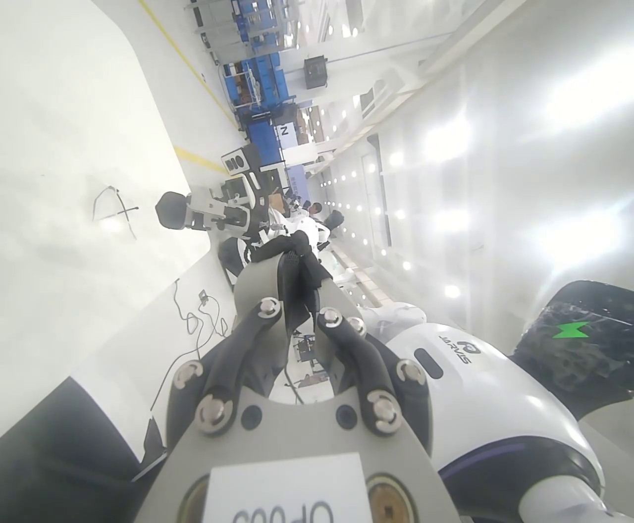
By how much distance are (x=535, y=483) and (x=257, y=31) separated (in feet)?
20.73

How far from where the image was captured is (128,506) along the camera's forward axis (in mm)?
523

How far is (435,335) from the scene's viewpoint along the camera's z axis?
17.59 inches

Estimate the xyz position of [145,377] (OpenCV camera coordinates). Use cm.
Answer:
(-83.4, 61.3, 115.6)

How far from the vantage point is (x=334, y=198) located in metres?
7.64

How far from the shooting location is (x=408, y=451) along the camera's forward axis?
0.06 metres

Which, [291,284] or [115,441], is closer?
[291,284]

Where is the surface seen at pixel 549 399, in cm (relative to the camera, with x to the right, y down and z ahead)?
(36.8, 21.1, 33.2)

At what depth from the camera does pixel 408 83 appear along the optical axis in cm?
484.6

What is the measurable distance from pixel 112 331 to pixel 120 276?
3.52 inches

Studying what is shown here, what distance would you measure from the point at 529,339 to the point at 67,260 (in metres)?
0.80

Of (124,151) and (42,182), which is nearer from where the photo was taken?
(42,182)

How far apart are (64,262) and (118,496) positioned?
0.63 metres

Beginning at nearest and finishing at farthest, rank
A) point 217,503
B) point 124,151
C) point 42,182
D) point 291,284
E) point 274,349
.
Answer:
1. point 217,503
2. point 274,349
3. point 291,284
4. point 42,182
5. point 124,151

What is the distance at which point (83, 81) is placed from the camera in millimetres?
392

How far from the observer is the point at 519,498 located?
276 mm

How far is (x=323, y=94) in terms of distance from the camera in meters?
5.44
